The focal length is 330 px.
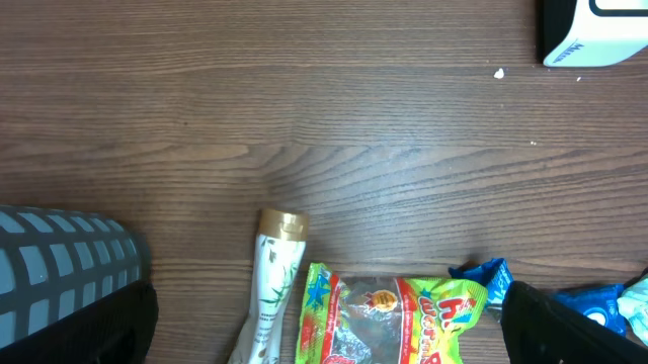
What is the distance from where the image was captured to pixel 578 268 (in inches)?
13.84

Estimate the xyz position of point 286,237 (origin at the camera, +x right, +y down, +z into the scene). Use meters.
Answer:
(-0.037, 0.049, 0.302)

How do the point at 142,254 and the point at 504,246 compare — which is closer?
the point at 142,254

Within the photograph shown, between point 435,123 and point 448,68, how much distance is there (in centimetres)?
6.5

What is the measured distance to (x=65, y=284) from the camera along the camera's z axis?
8.27 inches

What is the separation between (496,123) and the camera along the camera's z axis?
1.184ft

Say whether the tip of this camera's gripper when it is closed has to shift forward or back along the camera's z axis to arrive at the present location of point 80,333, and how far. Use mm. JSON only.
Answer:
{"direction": "back", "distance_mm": 25}

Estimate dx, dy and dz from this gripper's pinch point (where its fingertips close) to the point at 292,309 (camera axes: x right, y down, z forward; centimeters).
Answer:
(-3.5, 10.0, 25.1)

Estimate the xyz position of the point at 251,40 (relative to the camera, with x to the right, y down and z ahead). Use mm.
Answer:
(-83, -159, 364)

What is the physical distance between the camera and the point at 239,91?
36.1 cm

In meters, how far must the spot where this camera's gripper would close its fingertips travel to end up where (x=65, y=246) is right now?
0.21

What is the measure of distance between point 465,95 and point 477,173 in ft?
0.29

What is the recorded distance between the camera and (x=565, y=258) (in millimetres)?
352

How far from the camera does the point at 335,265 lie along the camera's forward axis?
13.76 inches

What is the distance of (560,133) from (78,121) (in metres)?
0.53

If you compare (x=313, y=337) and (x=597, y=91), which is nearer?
(x=313, y=337)

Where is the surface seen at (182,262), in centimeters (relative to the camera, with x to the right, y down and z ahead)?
(-15.2, 8.4, 34.8)

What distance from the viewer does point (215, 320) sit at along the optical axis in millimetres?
345

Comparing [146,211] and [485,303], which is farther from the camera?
[146,211]

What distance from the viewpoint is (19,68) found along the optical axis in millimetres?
360

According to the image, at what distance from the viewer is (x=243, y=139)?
35.7 cm

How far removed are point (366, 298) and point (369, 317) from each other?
0.058 ft

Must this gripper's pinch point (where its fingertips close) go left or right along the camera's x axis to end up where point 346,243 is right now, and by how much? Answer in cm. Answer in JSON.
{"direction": "right", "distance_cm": 2.3}

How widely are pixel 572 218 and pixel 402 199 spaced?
7.39 inches

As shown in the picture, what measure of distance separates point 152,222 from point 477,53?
1.321 feet
